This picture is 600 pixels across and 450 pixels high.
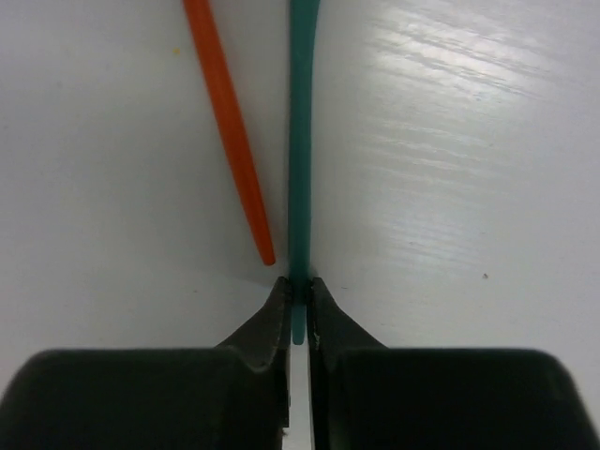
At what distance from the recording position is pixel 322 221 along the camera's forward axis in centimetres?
13.7

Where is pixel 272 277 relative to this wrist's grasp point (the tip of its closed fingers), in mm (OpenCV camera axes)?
(-10, -4, 1)

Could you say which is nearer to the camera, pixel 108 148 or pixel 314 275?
pixel 108 148

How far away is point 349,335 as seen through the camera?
0.284ft

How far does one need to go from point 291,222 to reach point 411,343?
80 mm

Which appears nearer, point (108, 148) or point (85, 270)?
point (108, 148)

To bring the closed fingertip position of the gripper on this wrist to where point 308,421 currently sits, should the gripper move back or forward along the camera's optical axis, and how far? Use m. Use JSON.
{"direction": "forward", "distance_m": 0.044}

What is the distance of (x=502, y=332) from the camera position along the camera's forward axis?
0.519ft

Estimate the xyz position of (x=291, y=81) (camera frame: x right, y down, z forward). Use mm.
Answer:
(-3, -46, 114)

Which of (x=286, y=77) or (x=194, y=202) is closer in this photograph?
(x=286, y=77)

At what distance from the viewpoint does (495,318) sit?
6.09 inches

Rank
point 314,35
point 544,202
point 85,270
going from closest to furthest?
point 314,35 < point 544,202 < point 85,270

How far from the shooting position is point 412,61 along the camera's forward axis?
0.111 meters

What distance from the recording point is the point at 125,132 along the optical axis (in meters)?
0.125

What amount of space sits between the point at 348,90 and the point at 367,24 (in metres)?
0.019

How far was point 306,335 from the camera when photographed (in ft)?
0.540

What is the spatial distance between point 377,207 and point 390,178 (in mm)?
12

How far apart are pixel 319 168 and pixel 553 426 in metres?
0.105

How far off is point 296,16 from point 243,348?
3.60 inches

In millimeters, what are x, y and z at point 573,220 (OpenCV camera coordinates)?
(99, -4, 133)

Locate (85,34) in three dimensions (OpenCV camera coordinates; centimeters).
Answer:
(-6.5, -6.0, 11.1)

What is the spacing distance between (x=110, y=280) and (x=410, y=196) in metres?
0.125

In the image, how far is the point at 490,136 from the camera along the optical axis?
4.72 inches

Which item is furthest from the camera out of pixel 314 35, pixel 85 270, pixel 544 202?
pixel 85 270

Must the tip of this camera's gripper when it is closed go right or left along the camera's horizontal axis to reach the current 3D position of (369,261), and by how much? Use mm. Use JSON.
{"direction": "right", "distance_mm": 29}

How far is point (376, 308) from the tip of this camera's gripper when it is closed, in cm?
3.6

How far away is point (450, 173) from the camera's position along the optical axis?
0.127 metres
